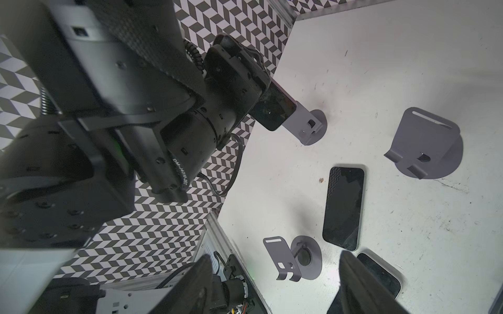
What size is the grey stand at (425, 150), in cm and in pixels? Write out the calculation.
Physical size: about 8.2 cm
Opposite edges: (413, 177), (441, 117)
Size in pixels = sqrt((441 - 413)^2 + (177 - 117)^2) = 66 px
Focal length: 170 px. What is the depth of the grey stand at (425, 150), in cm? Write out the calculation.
Depth = focal length * physical size / size in pixels = 170 * 8.2 / 66 = 21.1 cm
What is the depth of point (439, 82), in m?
0.28
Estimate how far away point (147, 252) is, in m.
0.63
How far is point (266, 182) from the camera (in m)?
0.52
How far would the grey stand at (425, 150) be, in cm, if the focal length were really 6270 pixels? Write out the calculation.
Depth = focal length * physical size / size in pixels = 6270 * 8.2 / 66 = 779.0 cm
